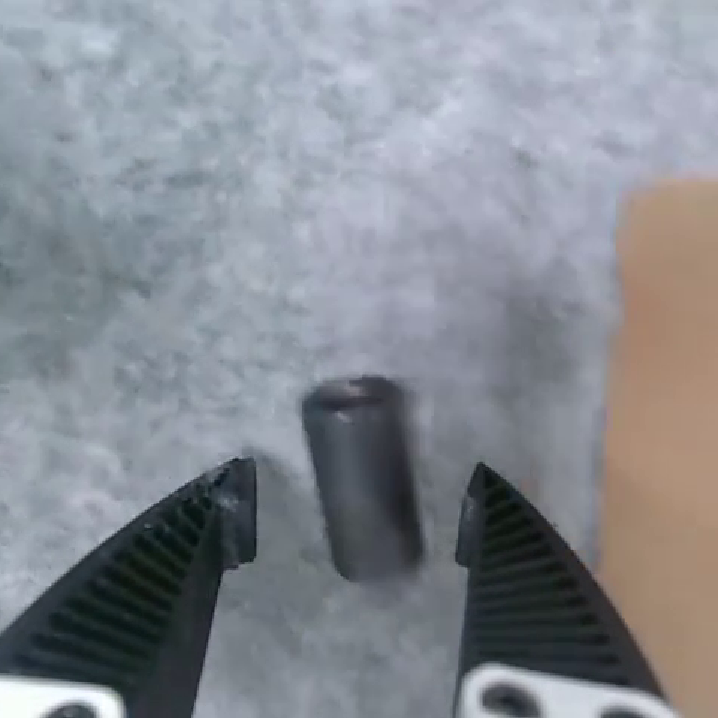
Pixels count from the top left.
Prompt: Can you estimate how long the black sleeve near <356, 474> is?
Response: 3.8 cm

Prompt: Ignore everything else; how wide is the black sleeve near <356, 474>?
Response: 1.9 cm

Prompt: How far does the black sleeve near <356, 474> lie from the point of view of this shot?
Response: 12.2 cm

